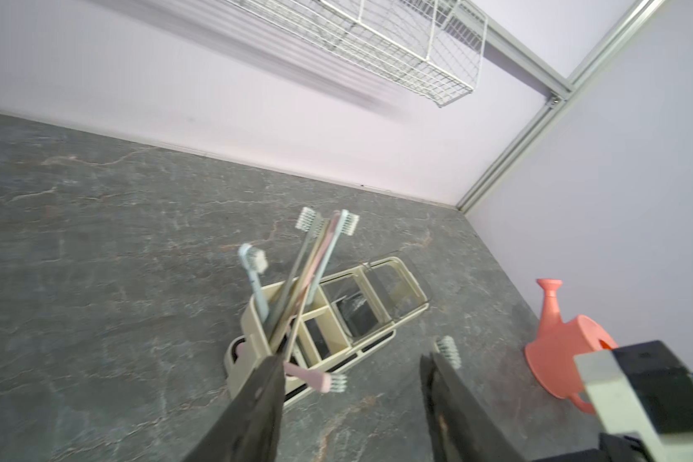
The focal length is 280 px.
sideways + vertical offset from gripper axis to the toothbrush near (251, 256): It's 2.6 inches to the left and 0.9 inches down.
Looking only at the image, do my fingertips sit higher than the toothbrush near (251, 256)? No.
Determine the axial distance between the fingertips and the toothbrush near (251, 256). 3.7 inches more.
